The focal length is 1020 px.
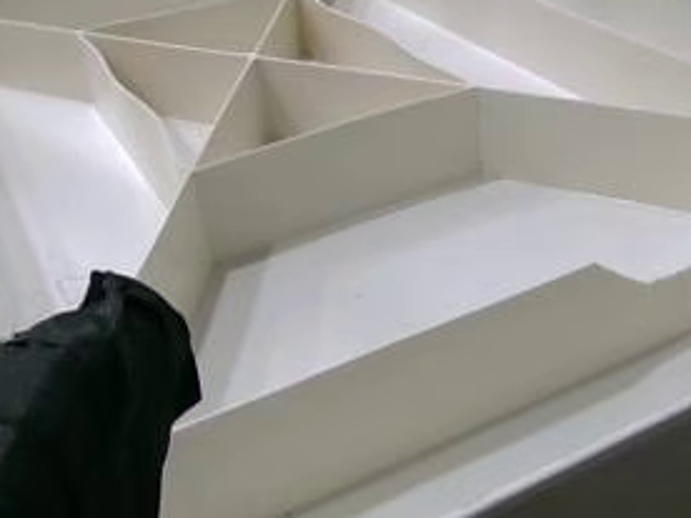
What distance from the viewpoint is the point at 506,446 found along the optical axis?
20.7cm

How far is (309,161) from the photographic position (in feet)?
1.03

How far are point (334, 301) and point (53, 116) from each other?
0.19 meters

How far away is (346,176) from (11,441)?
25.1cm

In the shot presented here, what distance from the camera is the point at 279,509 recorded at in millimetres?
200

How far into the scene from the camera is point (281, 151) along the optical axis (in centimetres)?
31.1

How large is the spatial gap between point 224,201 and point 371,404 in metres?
0.12

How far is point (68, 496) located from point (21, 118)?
37.7cm

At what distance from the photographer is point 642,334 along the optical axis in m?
0.22

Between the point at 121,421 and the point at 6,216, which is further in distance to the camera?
the point at 6,216

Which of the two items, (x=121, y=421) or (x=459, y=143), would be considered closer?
(x=121, y=421)

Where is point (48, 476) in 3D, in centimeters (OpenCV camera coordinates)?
(-2.1, 1.5, 7.5)

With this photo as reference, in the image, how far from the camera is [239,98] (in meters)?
0.36

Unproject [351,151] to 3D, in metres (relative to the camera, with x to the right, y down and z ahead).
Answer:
(0.002, -0.034, 0.319)

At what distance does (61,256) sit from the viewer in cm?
32.3

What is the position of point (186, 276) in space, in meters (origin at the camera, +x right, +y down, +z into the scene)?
(-0.043, 0.005, 0.289)

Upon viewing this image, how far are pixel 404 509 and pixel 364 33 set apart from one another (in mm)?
256

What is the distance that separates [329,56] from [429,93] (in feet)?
0.33

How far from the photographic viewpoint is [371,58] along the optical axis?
41.1 cm

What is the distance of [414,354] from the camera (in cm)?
19.8
